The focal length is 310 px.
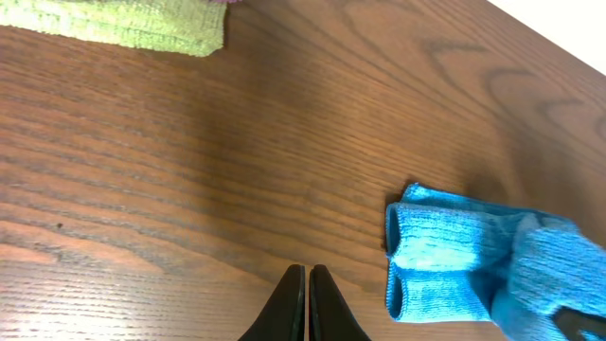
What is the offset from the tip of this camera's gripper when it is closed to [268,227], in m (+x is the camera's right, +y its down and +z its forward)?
(-0.028, 0.010, 0.142)

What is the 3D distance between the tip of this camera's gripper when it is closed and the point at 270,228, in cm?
14.5

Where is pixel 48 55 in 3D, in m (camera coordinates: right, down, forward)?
(-0.161, -0.072, 0.191)

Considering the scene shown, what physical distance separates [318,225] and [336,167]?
0.052m

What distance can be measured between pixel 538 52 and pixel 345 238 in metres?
0.383

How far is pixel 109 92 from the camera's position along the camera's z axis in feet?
0.663

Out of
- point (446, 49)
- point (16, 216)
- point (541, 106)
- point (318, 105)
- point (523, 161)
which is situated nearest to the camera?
point (16, 216)

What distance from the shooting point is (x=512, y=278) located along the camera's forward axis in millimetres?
233

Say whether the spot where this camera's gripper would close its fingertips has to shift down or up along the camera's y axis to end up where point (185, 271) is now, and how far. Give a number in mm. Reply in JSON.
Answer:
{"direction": "down", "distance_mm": 35}

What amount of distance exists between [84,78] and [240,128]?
10.5 centimetres

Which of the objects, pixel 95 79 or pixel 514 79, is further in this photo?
pixel 514 79

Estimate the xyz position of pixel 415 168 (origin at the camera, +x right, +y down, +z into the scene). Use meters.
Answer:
(0.107, -0.003, 0.301)

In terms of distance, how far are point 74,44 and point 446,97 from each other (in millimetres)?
328

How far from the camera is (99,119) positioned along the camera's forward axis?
198 millimetres

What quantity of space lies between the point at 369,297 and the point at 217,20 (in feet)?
0.815

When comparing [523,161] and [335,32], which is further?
[523,161]

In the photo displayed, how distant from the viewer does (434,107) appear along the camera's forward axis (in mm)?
320

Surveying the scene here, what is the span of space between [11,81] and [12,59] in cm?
1.4

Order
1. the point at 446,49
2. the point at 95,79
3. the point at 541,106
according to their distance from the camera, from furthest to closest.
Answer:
1. the point at 541,106
2. the point at 446,49
3. the point at 95,79

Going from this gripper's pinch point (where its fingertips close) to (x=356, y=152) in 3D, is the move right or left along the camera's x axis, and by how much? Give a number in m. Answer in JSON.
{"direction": "right", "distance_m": 0.046}

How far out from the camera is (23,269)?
176 millimetres

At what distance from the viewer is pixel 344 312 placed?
0.211 ft

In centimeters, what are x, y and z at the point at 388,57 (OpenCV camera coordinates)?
(8.1, -11.2, 30.1)

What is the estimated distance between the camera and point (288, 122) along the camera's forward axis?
252 millimetres

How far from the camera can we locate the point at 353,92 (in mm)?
281

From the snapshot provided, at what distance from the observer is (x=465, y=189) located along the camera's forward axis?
32.7cm

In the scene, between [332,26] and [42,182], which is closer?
[42,182]
